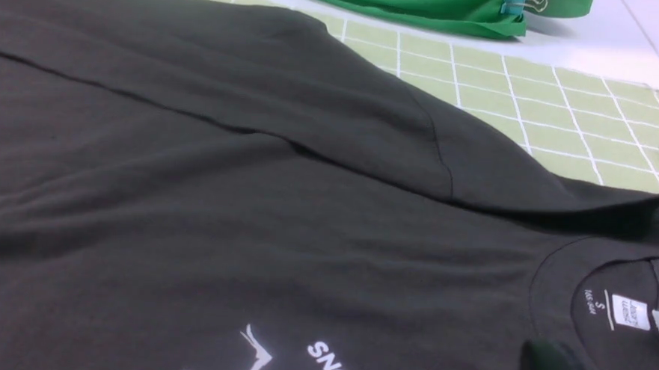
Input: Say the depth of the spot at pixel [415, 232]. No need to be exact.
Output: About 0.38 m.
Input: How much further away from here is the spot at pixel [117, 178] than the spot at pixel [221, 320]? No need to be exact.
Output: About 0.06 m.
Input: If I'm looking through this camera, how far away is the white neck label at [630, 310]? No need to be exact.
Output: About 0.35 m.
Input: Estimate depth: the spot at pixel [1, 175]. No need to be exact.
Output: About 0.35 m.
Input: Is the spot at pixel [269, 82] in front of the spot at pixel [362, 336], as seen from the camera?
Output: No.
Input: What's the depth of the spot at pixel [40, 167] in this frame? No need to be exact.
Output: About 0.36 m.
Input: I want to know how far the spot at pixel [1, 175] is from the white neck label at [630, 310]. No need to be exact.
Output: About 0.33 m.
